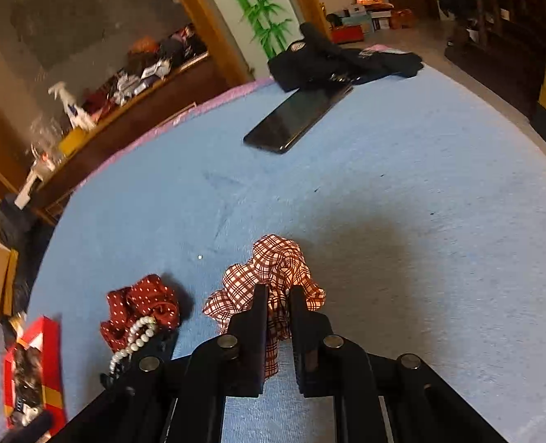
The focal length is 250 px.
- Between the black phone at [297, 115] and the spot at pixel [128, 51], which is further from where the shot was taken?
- The spot at pixel [128, 51]
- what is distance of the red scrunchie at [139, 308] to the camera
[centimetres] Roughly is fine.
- 19 cm
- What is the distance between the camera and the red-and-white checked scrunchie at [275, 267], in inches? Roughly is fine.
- 5 in
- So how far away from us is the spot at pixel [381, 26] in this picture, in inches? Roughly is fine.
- 103 in
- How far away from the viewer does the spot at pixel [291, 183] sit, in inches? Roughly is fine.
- 10 in
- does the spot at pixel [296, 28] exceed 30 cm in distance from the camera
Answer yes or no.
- Yes
